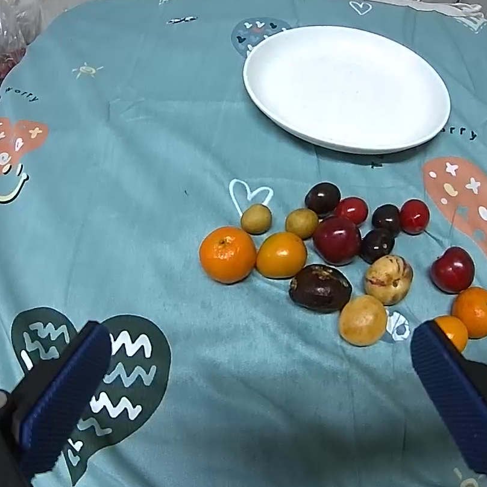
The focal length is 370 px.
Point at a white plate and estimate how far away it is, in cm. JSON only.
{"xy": [346, 97], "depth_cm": 43.2}
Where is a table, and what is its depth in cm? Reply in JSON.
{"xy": [139, 173], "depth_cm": 36.7}
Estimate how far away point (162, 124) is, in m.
0.404
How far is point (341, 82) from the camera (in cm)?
44.9
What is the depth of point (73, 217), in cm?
33.6
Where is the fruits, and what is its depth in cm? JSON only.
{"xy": [343, 251], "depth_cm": 29.6}
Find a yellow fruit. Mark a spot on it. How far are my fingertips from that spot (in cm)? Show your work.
Where the fingertips would meet: at (258, 314), depth ~ 13.1 cm
Yellow fruit: at (361, 320), depth ~ 25.9 cm
Ahead = object depth - fingertip depth = 25.9 - 13.1 = 12.8 cm
Right of the fingertips ~ 7.6 cm
Down from the fingertips ~ 4.2 cm
Straight-line distance = sqrt(ahead**2 + right**2 + down**2) = sqrt(12.8**2 + 7.6**2 + 4.2**2) = 15.5 cm
